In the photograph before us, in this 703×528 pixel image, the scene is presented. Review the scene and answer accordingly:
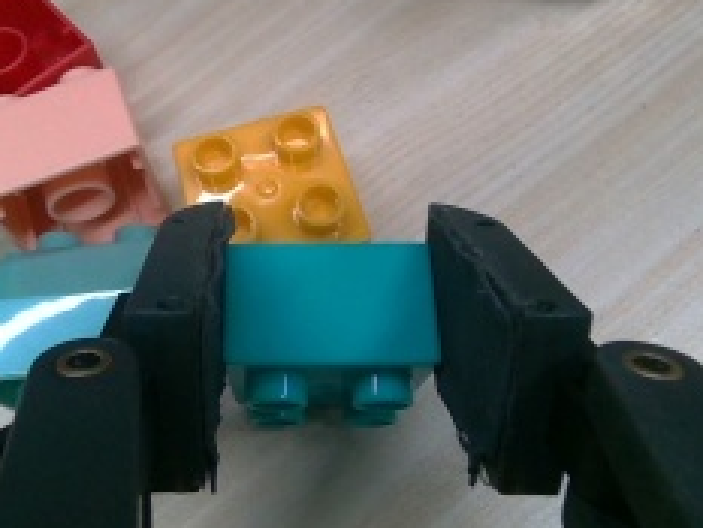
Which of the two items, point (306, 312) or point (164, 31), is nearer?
point (306, 312)

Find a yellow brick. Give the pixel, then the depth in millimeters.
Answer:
(273, 173), 126 millimeters

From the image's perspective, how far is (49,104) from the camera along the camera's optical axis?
4.51 inches

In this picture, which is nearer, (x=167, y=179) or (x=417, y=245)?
(x=417, y=245)

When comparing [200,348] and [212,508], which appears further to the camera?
[212,508]

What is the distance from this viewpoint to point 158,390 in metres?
0.073

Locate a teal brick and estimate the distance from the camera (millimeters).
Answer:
(327, 309), 92 millimeters

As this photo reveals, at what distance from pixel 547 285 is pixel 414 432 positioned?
55 millimetres

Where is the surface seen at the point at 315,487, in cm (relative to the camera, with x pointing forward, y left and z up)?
(12.2, 0.7, -4.1)

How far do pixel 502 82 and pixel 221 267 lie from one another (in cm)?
9.7

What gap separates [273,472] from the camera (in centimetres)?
12.3

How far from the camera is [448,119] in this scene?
0.501 ft

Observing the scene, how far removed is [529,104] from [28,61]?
113 mm

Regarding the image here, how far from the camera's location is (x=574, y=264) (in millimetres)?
140

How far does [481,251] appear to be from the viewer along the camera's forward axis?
8.7cm

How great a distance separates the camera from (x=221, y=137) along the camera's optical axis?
0.124 metres

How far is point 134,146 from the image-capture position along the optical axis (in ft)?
0.369

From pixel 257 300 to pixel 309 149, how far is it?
0.043 meters

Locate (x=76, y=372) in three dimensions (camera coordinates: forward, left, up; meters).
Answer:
(0.066, 0.029, -0.011)
